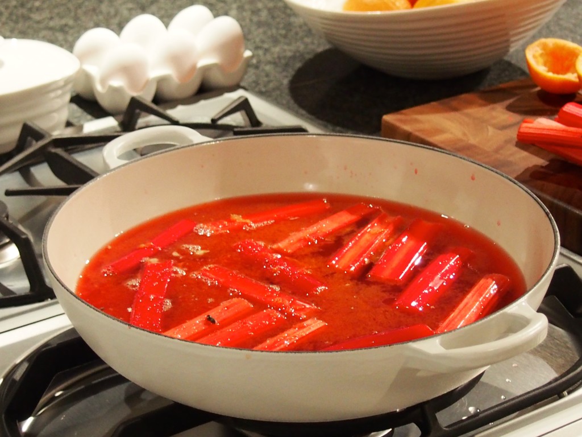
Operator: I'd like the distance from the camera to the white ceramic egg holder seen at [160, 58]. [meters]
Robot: approx. 0.953 meters
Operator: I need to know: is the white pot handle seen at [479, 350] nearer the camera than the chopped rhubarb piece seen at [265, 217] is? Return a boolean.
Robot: true
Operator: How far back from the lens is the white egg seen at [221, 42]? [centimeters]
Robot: approx. 98.1 centimeters
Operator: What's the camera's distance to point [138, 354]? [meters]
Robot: approx. 0.498 meters
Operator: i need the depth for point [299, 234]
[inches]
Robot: approx. 26.6 inches
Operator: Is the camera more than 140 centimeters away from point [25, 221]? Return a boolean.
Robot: false
